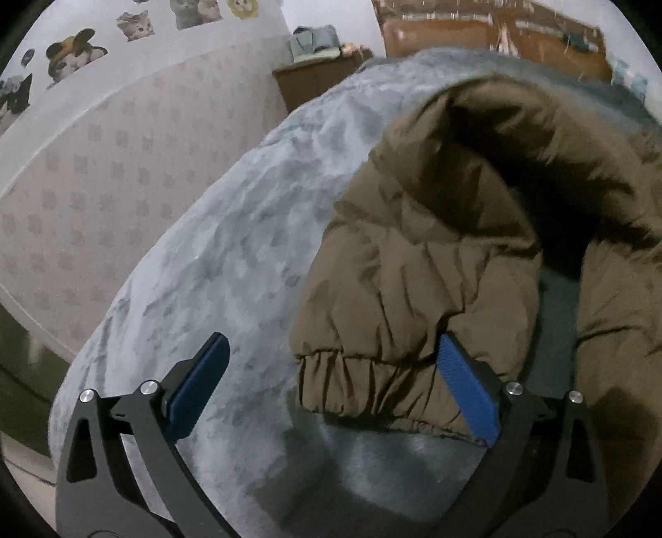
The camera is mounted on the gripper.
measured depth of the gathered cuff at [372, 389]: 0.101 metres
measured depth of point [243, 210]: 0.276 metres
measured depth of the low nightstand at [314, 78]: 1.417 metres
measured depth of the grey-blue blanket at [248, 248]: 0.228 metres
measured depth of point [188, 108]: 0.984 metres
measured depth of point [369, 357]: 0.104 metres
